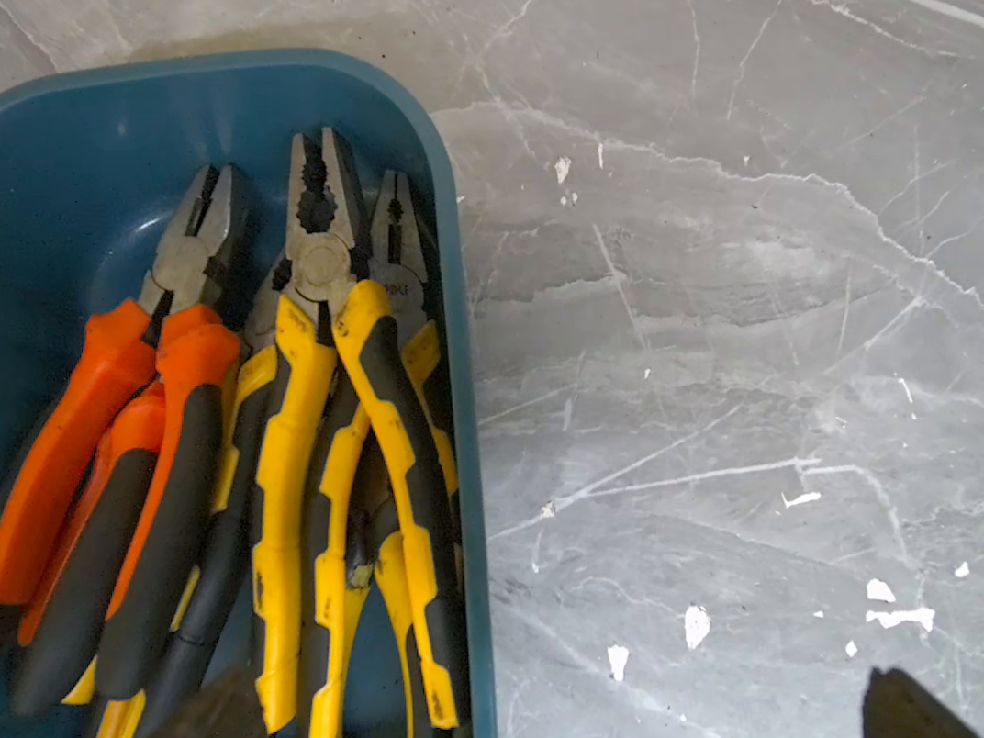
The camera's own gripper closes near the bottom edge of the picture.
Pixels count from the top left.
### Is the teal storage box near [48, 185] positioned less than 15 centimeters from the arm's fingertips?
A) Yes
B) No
B

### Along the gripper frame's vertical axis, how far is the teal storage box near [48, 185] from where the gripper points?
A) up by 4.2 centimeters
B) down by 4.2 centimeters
A

